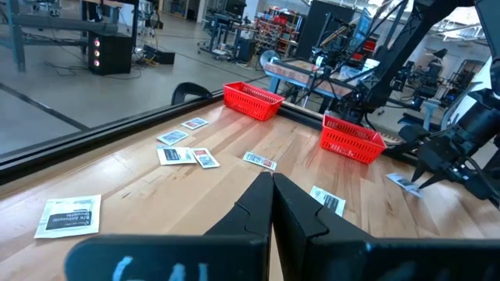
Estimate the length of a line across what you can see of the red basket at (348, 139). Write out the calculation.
Physical size ≈ 13.8 cm
Edges: (322, 131), (381, 151)
Size in the image = √((381 - 322)² + (151 - 131)²) = 62 px
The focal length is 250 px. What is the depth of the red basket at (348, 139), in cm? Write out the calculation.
Distance from the camera = focal length × physical size / size in the image = 250 × 13.8 / 62 = 55.6 cm
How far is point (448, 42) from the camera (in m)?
3.115
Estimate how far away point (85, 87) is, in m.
2.380
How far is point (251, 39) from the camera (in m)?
3.822
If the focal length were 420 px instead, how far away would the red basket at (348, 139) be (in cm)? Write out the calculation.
Distance from the camera = focal length × physical size / size in the image = 420 × 13.8 / 62 = 93.5 cm
